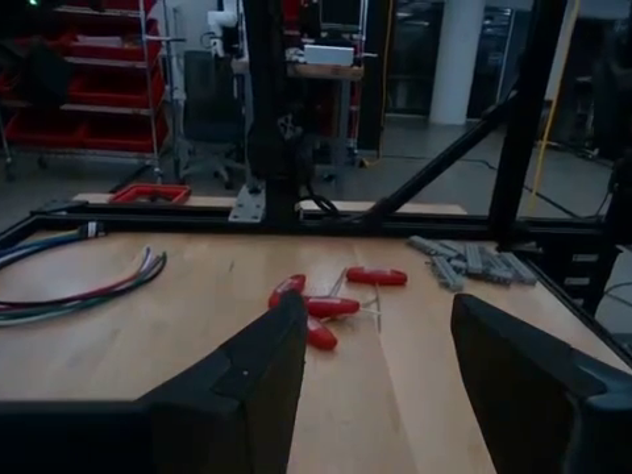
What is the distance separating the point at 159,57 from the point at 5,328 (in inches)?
131.03

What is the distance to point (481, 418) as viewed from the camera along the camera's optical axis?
9.0cm

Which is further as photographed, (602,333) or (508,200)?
(508,200)

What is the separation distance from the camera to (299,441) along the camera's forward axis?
0.31m

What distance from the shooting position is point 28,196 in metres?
3.00

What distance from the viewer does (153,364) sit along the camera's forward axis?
1.278 ft

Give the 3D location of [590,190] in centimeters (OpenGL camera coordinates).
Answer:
(243.1, 41.5, -359.5)

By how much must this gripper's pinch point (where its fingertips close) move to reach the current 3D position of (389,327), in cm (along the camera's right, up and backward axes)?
(6.2, -7.7, -34.4)

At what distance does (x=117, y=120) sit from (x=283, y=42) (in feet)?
10.60

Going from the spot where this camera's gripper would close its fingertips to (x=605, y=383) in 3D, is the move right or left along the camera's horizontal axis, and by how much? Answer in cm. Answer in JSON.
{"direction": "right", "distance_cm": 2.6}

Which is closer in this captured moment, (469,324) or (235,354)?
(235,354)

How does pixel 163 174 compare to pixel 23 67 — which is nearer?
pixel 23 67

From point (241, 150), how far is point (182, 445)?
363.4 centimetres

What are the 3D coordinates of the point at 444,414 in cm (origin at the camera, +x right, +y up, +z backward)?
(10.6, -14.6, -34.2)

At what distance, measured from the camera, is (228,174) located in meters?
3.55

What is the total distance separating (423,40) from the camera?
5002 mm

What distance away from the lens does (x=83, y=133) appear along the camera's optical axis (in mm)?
3327

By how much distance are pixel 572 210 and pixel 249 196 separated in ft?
10.25

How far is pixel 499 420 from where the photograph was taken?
8.2 cm

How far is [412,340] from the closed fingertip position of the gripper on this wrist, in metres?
0.34

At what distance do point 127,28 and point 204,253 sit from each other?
3137mm

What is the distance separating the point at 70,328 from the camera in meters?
0.44

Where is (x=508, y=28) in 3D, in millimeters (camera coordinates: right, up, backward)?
(2314, 2504, -4942)

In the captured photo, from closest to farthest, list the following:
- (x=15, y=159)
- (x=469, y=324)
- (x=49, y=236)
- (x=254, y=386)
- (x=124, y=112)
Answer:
(x=254, y=386), (x=469, y=324), (x=49, y=236), (x=124, y=112), (x=15, y=159)

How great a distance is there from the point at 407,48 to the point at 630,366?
17.355ft

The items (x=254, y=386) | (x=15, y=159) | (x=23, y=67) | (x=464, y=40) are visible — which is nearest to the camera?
(x=254, y=386)

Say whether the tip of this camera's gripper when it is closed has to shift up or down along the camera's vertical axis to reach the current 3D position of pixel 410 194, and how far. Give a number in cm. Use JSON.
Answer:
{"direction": "up", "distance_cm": 8.6}
